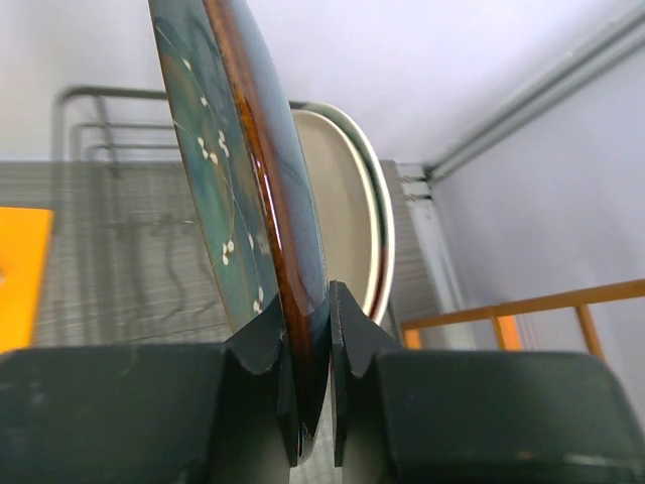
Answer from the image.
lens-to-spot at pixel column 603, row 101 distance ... 16 inches
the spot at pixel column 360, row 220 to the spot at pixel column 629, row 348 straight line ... 14 inches
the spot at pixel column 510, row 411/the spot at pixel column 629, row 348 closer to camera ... the spot at pixel column 510, row 411
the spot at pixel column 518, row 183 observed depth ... 20 inches
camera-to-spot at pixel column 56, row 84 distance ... 12 inches
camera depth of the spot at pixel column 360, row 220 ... 11 inches
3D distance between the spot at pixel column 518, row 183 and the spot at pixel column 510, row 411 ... 22 inches
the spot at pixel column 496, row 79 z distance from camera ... 17 inches
